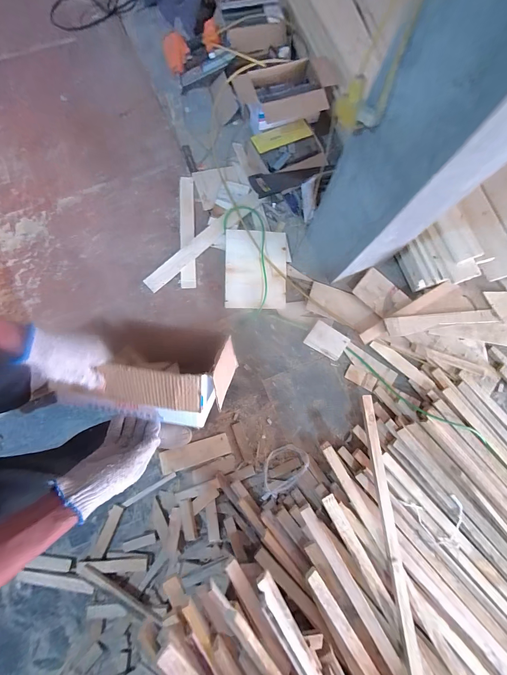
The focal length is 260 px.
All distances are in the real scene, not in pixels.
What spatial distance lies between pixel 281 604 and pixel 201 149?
1.77m

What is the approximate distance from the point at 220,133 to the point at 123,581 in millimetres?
1902

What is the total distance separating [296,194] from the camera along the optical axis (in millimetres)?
1130

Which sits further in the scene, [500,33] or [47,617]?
[47,617]

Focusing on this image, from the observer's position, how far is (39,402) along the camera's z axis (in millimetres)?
989

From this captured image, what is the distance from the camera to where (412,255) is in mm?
1016

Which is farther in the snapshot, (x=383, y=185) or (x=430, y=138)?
(x=383, y=185)

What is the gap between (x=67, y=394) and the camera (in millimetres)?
468

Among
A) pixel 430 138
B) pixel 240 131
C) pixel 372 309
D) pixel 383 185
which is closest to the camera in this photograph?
pixel 430 138

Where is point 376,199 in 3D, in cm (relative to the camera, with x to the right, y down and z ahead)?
(33.6, -37.5, 72.2)

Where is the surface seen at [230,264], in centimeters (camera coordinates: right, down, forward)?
(-9.9, -31.0, 111.8)

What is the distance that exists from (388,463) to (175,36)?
85.04 inches

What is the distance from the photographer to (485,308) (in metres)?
1.11

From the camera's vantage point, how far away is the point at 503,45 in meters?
0.37

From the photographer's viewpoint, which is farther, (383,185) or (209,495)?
(209,495)

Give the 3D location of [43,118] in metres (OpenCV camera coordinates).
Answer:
(-1.053, -1.096, 1.325)

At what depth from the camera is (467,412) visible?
3.300 ft

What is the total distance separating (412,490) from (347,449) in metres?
0.24

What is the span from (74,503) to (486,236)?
153.7 cm

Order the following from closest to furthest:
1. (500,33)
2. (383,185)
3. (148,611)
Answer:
(500,33), (383,185), (148,611)

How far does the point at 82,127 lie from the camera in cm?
131.8

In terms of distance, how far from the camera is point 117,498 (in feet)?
3.07

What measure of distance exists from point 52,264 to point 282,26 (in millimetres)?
1519
